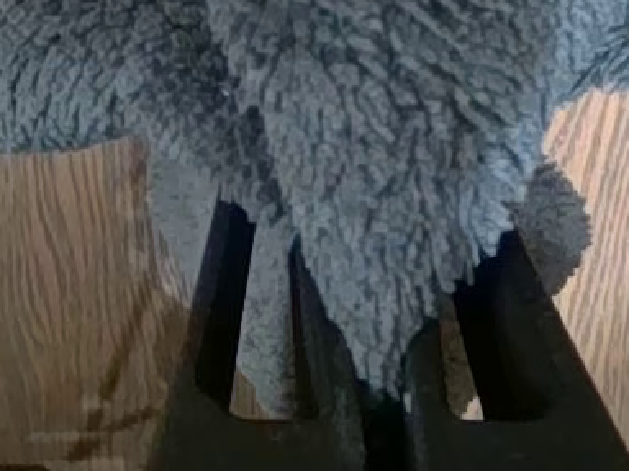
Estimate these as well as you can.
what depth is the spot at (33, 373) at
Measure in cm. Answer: 53.7 centimeters
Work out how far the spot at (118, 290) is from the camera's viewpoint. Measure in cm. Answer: 51.4 centimeters
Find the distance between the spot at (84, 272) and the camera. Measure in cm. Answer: 50.8 centimeters
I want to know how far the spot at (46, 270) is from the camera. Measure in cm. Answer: 50.7 centimeters
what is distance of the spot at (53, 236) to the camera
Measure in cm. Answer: 49.8 centimeters
